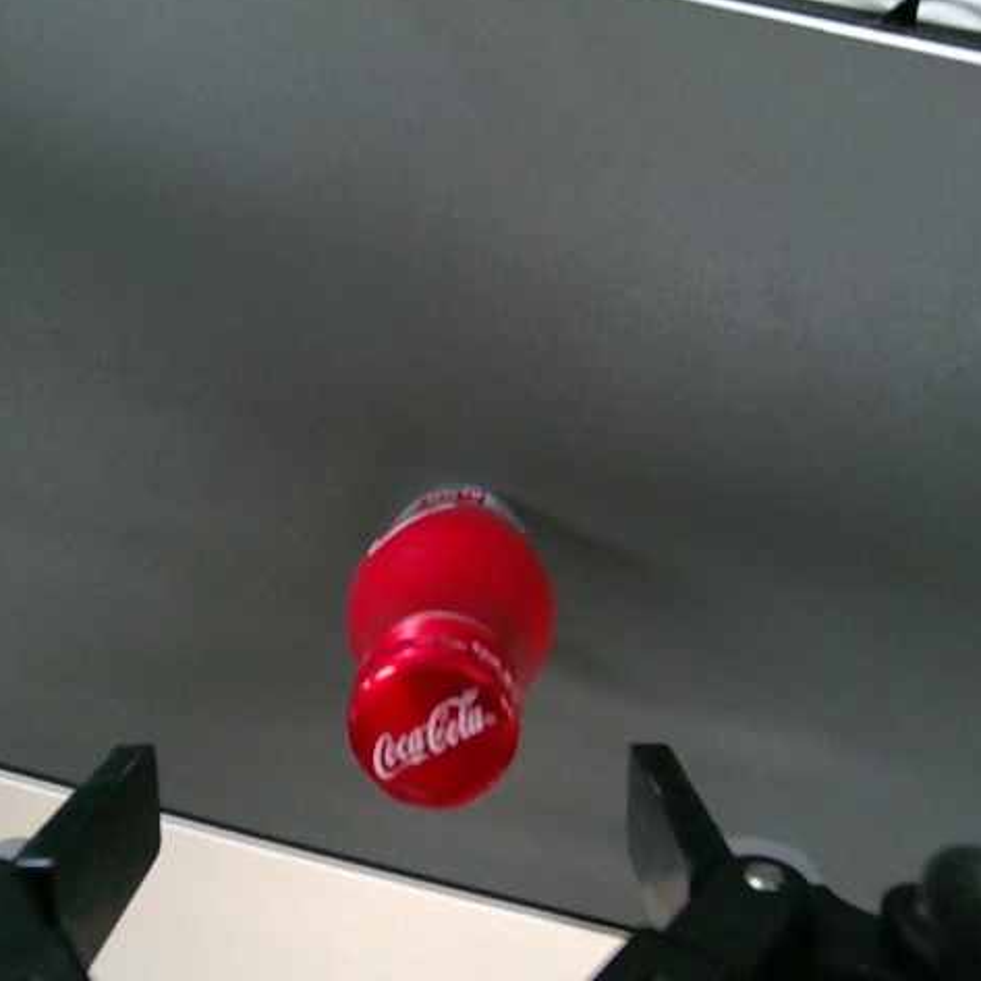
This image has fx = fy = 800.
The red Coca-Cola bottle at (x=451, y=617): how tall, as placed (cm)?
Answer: 18.4
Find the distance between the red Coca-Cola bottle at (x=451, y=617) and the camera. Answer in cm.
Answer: 13.6
